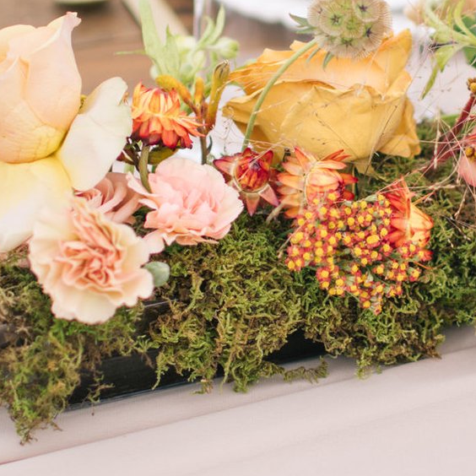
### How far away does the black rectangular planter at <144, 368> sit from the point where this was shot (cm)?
About 85.4 cm from the camera.

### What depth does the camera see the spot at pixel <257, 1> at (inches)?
It's 46.4 in away.

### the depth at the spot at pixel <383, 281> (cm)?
I'd say 84.2 cm.

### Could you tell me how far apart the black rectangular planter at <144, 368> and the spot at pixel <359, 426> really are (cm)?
Straight line: 10.0 cm.

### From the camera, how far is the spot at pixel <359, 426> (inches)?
It's roughly 33.5 in from the lens.

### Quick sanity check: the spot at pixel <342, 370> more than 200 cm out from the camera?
No.

